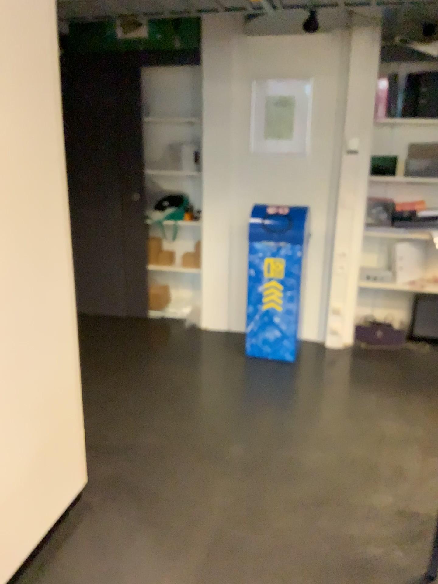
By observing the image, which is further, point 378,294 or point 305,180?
point 378,294

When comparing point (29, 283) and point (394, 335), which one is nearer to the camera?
point (29, 283)

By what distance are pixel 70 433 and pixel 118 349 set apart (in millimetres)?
1751

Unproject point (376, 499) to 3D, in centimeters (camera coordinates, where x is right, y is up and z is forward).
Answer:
(67, -90, 213)

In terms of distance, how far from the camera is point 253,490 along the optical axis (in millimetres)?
2178

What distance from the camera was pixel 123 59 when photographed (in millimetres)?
3746

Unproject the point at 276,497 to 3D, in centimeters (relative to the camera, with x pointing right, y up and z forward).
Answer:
(24, -89, 213)

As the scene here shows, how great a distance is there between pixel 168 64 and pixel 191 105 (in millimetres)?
352

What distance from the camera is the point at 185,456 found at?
2.41 m

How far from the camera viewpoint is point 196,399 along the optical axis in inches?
117

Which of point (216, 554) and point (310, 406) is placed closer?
point (216, 554)

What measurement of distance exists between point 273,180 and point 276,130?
13.9 inches

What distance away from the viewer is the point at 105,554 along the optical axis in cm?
183

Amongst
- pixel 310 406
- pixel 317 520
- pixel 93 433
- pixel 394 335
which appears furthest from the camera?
pixel 394 335

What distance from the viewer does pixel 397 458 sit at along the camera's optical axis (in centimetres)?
242

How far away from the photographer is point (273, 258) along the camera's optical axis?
3303 mm

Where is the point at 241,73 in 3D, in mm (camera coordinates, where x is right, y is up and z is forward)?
(155, 1541, 3521)

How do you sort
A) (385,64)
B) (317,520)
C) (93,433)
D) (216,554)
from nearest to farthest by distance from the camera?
(216,554)
(317,520)
(93,433)
(385,64)

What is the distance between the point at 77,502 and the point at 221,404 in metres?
1.05

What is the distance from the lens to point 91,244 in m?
4.24

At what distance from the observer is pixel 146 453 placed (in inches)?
95.1

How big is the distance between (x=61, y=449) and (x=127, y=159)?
2.66 meters

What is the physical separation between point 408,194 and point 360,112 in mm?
753
